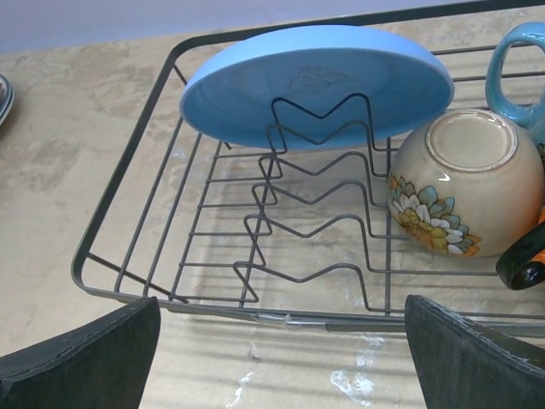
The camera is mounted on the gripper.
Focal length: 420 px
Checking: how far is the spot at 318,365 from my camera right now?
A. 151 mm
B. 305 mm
B
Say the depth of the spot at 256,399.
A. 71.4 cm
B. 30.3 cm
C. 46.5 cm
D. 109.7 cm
B
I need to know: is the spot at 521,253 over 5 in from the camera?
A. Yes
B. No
A
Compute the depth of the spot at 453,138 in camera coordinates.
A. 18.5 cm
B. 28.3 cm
B
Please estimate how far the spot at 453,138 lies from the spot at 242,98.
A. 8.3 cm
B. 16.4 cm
B
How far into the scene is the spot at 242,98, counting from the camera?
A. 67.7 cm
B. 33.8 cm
B
